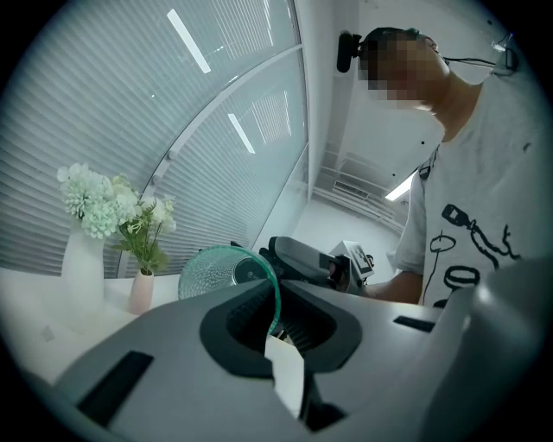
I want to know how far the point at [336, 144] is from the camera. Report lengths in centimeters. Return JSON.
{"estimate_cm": 252.1}

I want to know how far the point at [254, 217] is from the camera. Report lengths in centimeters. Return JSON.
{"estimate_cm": 110.5}

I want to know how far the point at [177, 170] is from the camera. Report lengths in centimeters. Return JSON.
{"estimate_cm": 39.4}

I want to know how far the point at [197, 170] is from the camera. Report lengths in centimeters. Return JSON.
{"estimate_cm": 47.3}

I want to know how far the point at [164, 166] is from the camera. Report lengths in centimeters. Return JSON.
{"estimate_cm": 33.6}

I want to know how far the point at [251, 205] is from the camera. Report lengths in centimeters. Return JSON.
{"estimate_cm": 97.9}

